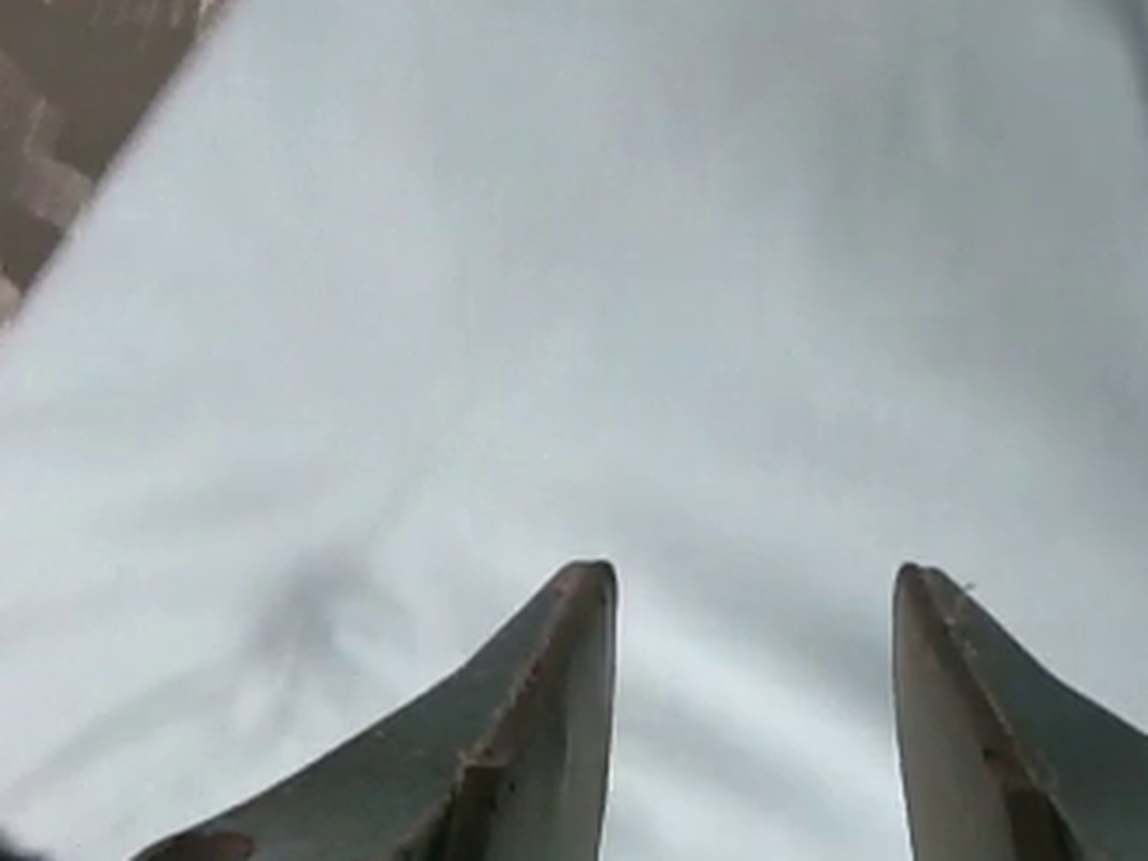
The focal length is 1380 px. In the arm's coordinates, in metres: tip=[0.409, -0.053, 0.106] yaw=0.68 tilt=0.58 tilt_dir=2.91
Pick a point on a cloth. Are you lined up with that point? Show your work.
Cloth: at (687, 173)
Going straight down, the gripper lands at: (970, 311)
Gap right in the image ≈ -0.051 m
Gap up in the image ≈ 0.019 m
Image right, in the arm's axes = (cos(yaw), sin(yaw)) = (cos(0.68), sin(0.68)) = (0.778, 0.629)
Image up, in the arm's axes = (-sin(yaw), cos(yaw)) = (-0.629, 0.778)
Move = gap right × image right + gap up × image up = -0.051 × (0.778, 0.629) + 0.019 × (-0.629, 0.778) = (-0.052, -0.017) m
Goal = tip + move = (0.409, -0.053) + (-0.052, -0.017) = (0.357, -0.070) m
Distance to move = √((-0.052)² + (-0.017)²) = 0.055 m
Lined up (within 0.02 m)? 0.055 ≥ 0.02, so no
